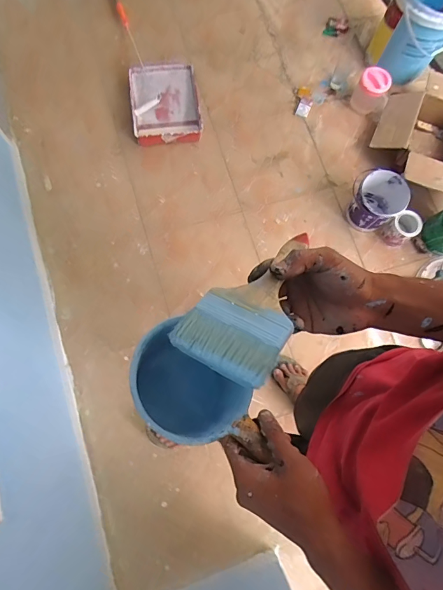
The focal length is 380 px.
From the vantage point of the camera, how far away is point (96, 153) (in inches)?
61.99

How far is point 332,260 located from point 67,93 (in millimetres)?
1689

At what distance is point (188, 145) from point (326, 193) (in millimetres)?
602

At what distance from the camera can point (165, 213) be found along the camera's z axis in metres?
1.525

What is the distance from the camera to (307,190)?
1556 mm

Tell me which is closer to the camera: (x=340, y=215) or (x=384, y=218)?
(x=384, y=218)

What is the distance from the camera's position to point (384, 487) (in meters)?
0.399

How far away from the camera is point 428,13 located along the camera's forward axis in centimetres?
138.6

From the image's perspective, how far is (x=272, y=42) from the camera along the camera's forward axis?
184.3 cm

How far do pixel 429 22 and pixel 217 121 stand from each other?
0.853 m

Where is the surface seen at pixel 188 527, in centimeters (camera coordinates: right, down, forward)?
(-10.8, 75.3, 123.8)

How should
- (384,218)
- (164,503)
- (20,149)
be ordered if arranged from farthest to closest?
(20,149)
(384,218)
(164,503)

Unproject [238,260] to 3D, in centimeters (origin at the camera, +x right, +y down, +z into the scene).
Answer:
(6.6, -13.6, 150.1)

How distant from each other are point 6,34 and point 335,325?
210.0cm

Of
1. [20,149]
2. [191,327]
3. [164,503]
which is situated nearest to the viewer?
[191,327]

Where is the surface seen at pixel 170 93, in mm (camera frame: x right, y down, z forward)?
(-222, -873, 1657)

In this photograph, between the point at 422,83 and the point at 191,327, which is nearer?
the point at 191,327

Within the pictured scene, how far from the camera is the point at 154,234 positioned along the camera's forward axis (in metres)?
1.508

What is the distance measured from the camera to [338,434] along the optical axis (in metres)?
0.526

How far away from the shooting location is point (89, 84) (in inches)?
64.56

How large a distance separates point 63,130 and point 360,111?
125.9 cm

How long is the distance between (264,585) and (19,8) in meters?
2.514

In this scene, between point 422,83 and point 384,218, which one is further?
point 422,83
